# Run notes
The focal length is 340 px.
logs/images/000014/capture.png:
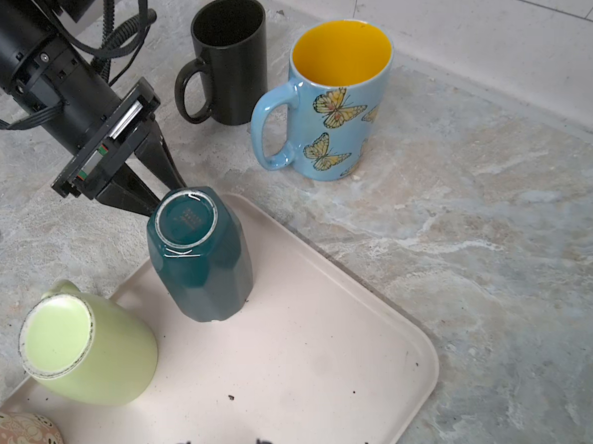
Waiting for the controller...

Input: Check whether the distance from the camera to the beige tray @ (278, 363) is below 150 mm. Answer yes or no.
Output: No
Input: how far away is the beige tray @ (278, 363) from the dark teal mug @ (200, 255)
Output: 126 mm
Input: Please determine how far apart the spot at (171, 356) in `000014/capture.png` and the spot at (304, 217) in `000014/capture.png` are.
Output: 194 mm
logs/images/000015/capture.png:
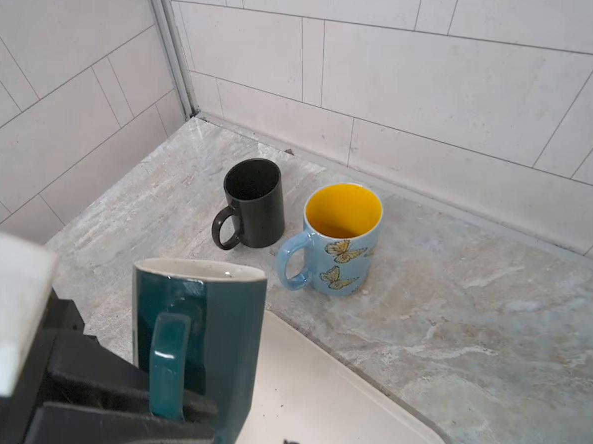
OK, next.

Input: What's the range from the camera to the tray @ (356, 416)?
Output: 367 mm
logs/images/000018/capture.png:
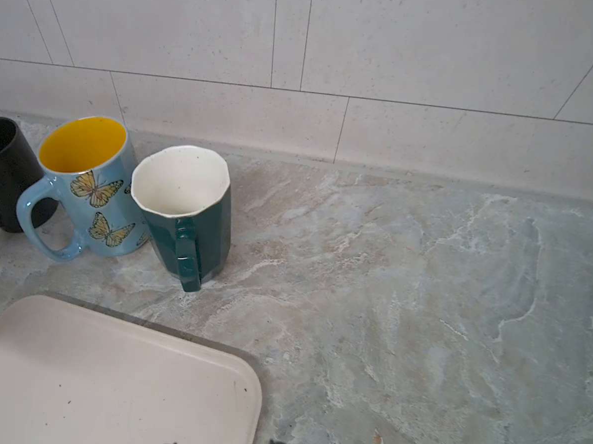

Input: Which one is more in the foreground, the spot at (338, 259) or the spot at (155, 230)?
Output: The spot at (155, 230)
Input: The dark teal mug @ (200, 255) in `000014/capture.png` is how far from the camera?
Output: 236 mm
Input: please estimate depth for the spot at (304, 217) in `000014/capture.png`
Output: 378 mm
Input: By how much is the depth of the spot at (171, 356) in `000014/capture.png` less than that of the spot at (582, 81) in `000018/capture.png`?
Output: 135 mm
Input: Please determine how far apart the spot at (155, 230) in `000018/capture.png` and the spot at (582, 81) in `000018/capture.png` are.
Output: 440 mm
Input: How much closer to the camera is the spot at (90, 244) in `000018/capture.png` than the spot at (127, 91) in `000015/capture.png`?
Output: 340 mm
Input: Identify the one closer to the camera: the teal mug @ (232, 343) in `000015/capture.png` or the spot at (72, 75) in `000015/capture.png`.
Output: The teal mug @ (232, 343) in `000015/capture.png`
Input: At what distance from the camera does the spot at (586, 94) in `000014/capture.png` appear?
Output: 454 mm
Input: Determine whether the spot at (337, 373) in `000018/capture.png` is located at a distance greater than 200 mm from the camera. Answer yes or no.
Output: Yes
